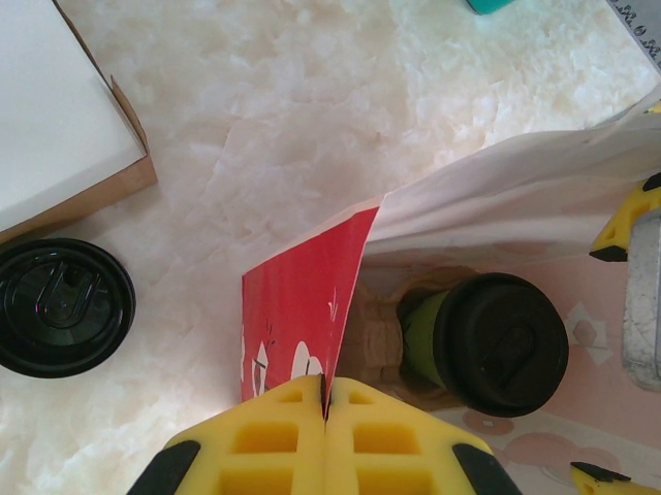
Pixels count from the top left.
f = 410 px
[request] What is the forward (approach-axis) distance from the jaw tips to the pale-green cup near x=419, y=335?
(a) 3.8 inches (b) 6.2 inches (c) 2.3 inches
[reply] (b) 6.2 inches
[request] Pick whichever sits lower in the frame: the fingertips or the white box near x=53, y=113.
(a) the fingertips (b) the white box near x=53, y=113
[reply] (a) the fingertips
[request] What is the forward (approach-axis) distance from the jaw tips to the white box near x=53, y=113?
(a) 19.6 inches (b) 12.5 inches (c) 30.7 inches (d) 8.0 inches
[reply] (d) 8.0 inches
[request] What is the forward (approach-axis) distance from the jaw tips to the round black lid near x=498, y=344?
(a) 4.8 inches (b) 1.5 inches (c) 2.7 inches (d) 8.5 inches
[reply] (a) 4.8 inches
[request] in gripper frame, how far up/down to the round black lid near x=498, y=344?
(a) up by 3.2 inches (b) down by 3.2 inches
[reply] (b) down by 3.2 inches
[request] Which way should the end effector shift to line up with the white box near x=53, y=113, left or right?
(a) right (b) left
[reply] (b) left
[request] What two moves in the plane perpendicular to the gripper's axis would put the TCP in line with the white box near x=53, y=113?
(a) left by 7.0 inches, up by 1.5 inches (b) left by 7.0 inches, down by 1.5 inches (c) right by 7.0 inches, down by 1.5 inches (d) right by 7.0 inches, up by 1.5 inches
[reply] (a) left by 7.0 inches, up by 1.5 inches
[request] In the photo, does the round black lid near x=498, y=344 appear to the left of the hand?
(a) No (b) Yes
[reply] (a) No
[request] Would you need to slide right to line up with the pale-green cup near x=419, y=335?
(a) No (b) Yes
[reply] (b) Yes
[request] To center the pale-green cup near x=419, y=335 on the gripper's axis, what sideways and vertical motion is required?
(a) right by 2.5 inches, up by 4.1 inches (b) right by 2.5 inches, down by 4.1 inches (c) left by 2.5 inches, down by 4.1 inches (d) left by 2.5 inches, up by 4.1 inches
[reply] (b) right by 2.5 inches, down by 4.1 inches
